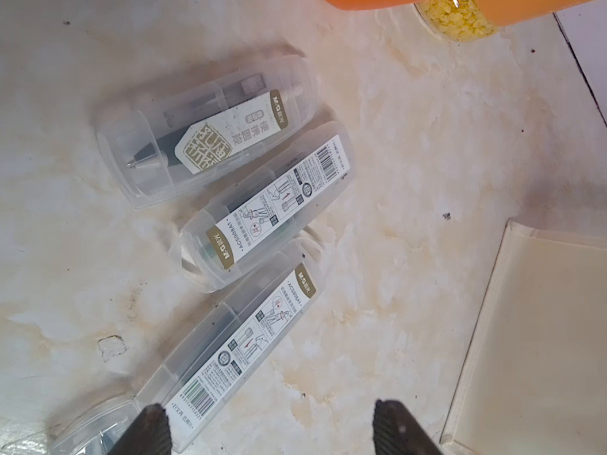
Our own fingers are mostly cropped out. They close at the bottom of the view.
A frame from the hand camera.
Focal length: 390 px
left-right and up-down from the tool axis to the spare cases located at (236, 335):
left 1.7 cm, down 6.9 cm
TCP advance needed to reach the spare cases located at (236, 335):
10.3 cm
